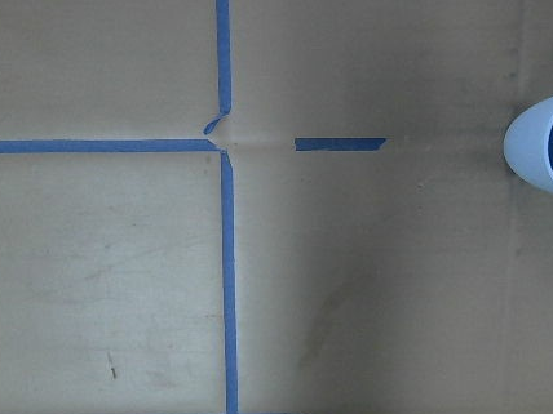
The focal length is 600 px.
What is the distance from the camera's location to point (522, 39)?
0.482 metres

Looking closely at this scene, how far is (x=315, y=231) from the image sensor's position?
0.501 meters

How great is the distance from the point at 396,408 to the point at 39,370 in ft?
1.030

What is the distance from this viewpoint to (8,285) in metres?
0.510

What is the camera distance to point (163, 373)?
51.7 cm

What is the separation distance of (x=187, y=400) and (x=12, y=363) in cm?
15.5

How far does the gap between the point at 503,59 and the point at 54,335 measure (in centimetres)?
43.9

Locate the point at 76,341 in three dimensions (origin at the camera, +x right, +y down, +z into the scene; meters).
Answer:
(-0.172, 0.116, 0.514)

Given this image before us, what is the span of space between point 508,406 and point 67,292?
39.8cm

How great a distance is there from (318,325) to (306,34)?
242 millimetres

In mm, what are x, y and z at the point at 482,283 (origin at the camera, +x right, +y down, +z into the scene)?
(177, 65, 504)

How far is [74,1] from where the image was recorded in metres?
0.484

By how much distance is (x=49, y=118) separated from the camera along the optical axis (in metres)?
0.494

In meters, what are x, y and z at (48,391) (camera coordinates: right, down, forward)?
(-0.199, 0.162, 0.520)

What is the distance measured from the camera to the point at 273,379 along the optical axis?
51.6cm

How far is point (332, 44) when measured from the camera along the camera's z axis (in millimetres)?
485

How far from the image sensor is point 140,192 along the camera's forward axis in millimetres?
500

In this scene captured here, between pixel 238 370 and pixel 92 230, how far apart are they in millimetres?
173
